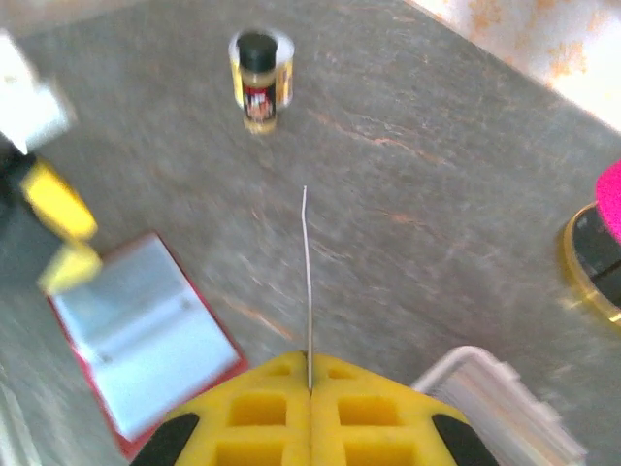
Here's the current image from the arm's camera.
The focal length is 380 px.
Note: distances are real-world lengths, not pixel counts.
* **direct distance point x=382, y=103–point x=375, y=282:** 10.1 inches.
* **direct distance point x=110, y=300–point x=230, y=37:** 16.3 inches.
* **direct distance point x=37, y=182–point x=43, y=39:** 13.9 inches.
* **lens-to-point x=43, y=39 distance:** 20.3 inches.
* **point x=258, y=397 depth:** 2.8 inches.
